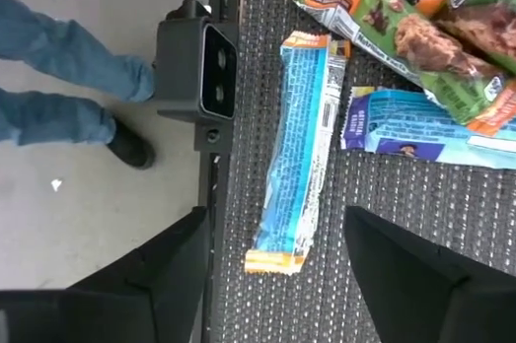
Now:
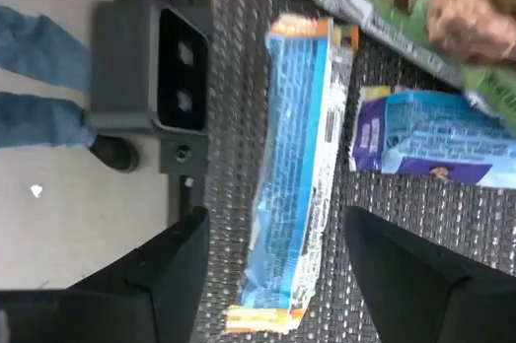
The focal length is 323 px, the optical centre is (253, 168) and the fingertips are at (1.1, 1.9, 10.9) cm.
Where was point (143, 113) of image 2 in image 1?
[193, 101]
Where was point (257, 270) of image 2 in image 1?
[269, 222]
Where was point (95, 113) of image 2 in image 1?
[160, 101]
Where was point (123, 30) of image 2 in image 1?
[180, 41]
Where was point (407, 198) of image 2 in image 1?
[386, 172]
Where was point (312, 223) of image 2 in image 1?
[311, 186]
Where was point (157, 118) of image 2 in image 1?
[202, 105]
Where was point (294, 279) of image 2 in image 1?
[297, 228]
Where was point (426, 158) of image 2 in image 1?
[397, 139]
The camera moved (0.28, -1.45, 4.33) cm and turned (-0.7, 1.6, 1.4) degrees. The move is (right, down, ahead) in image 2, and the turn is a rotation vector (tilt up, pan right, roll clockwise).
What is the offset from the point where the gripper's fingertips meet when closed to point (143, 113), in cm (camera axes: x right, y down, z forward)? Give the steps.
Match in image 1: (193, 101)
Lens distortion: small
Corrected for the turn = (193, 101) rotated by (0.7, -1.6, -1.4) degrees = (182, 98)
Disparity in x = 182 − 143 = 39 px
Pixels from centre = 182 − 253 = -71 px
Depth = (focal length × move right − pixels from centre × move ahead) ÷ disparity = (323 × 0.28 − (-71) × 4.33) ÷ 39 = (90.44 − (-307.43)) ÷ 39 = 397.87 ÷ 39 = 10.2 cm
Right of the camera = (x − centre x) × depth ÷ focal length = (143 − 253) × 10.2 ÷ 323 = -3.5 cm
Down from the camera = (y − centre y) × depth ÷ focal length = (113 − 168) × 10.2 ÷ 323 = -1.7 cm
From the fingertips = (right, down, depth) − fingertips = (-3.5, -1.7, 10.2) − (1.1, 1.9, 10.9) = (-4.6, -3.6, -0.7) cm
Between the fingers? no
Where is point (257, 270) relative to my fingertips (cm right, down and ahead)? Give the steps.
Match in image 1: (269, 222)
Lens distortion: small
Corrected for the turn = (269, 222) rotated by (0.7, -1.6, -1.4) degrees = (261, 218)
Disparity in y = 218 − 270 = -52 px
Pixels from centre = 218 − 168 = 50 px
Depth = (focal length × move down − pixels from centre × move ahead) ÷ disparity = (323 × (-1.45) − 50 × 4.33) ÷ (-52) = (-468.35 − 216.5) ÷ (-52) = -684.85 ÷ (-52) = 13.2 cm
Right of the camera = (x − centre x) × depth ÷ focal length = (257 − 253) × 13.2 ÷ 323 = 0.2 cm
Down from the camera = (y − centre y) × depth ÷ focal length = (270 − 168) × 13.2 ÷ 323 = 4.2 cm
From the fingertips = (right, down, depth) − fingertips = (0.2, 4.2, 13.2) − (1.1, 1.9, 10.9) = (-0.9, 2.3, 2.3) cm
Between the fingers? no
